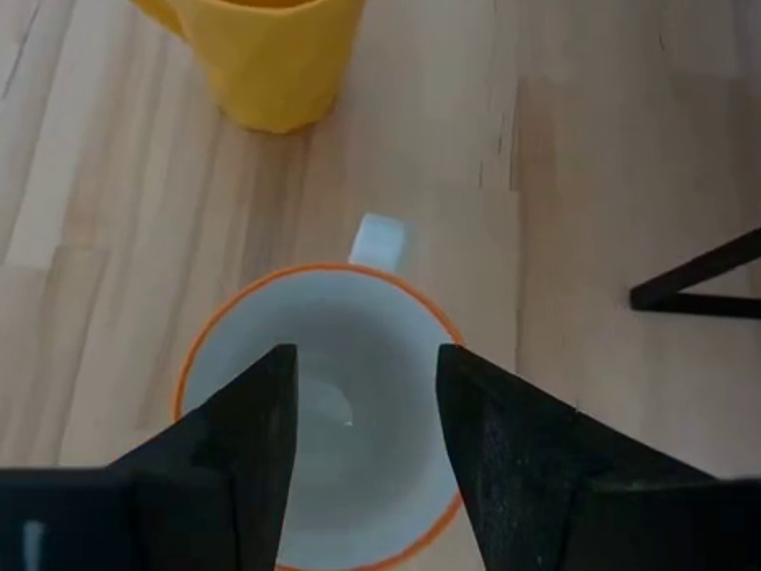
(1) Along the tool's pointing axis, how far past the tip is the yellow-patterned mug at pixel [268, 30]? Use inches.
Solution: 5 in
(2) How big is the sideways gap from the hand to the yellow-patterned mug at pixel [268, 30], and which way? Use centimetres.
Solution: 3 cm left
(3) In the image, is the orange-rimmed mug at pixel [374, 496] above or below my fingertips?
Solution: below
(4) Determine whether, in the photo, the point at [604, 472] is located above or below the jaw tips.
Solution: below
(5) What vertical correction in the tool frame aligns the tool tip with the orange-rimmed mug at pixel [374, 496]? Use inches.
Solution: 2 in down
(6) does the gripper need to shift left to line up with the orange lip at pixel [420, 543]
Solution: no
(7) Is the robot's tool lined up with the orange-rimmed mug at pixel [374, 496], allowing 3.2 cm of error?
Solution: no
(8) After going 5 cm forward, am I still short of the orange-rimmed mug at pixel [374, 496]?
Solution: no
